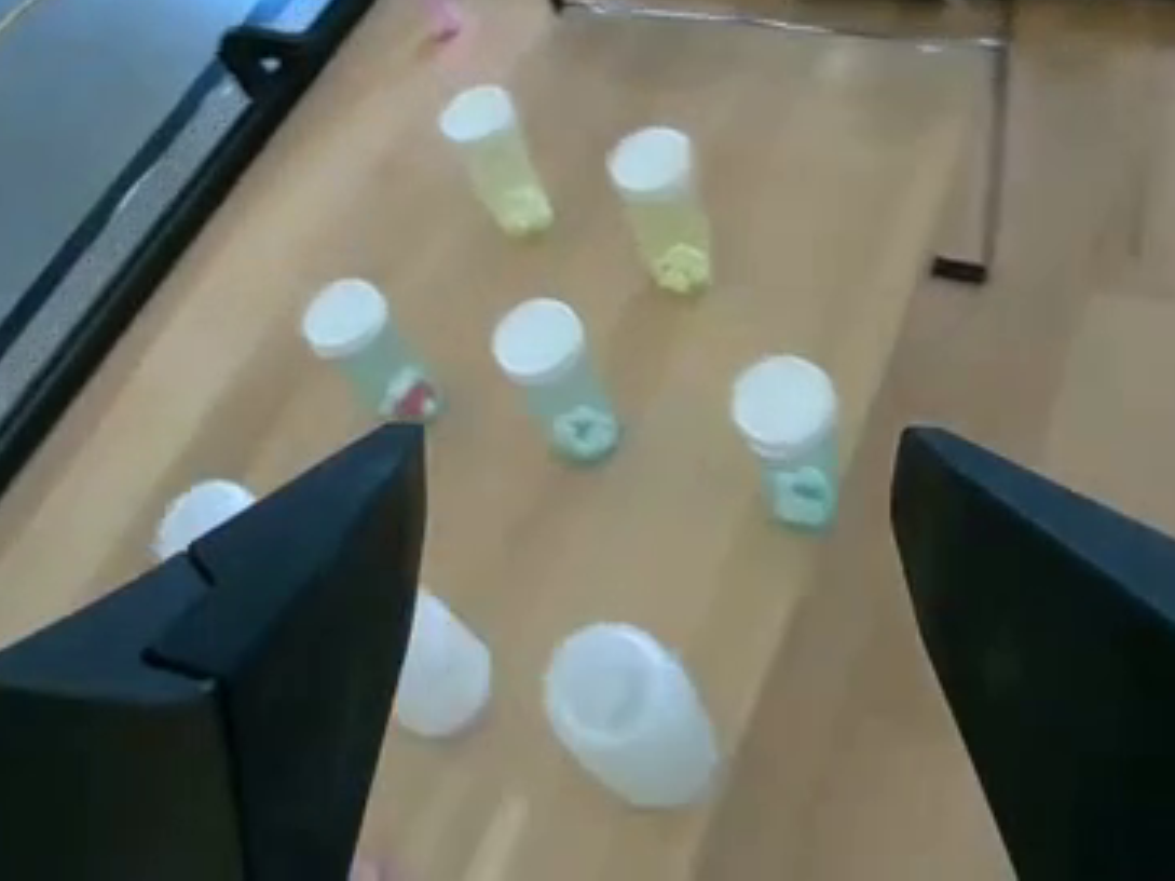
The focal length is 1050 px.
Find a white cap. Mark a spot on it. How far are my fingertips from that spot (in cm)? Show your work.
Where the fingertips would meet: pixel (661, 491), depth ~ 11.0 cm
White cap: pixel (788, 406), depth ~ 27.1 cm
Ahead = object depth - fingertip depth = 27.1 - 11.0 = 16.1 cm
Right of the fingertips ~ 4.8 cm
Down from the fingertips ~ 0.6 cm
Distance = sqrt(ahead**2 + right**2 + down**2) = sqrt(16.1**2 + 4.8**2 + 0.6**2) = 16.8 cm
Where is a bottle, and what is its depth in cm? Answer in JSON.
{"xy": [535, 344], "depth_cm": 30.5}
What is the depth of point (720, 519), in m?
0.32
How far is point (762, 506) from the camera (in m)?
0.32
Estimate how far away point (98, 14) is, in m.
2.62
